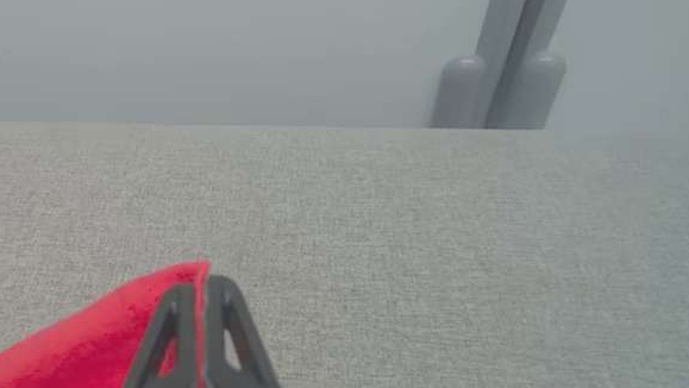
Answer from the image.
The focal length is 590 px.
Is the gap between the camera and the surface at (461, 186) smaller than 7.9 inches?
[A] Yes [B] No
[B] No

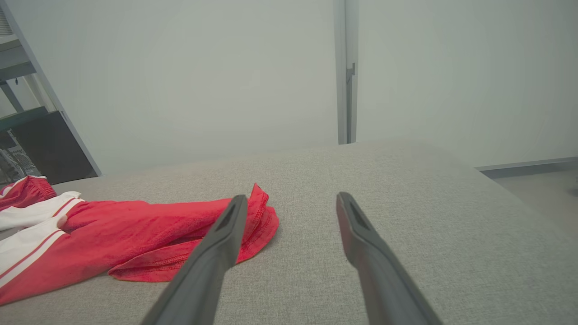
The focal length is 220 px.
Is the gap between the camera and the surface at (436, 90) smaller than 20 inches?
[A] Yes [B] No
[B] No

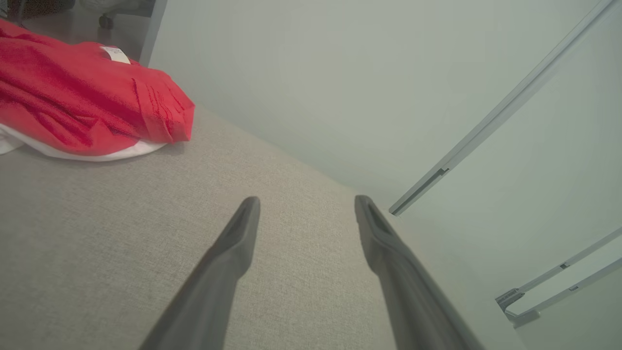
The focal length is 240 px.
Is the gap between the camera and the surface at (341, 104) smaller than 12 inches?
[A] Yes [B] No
[B] No

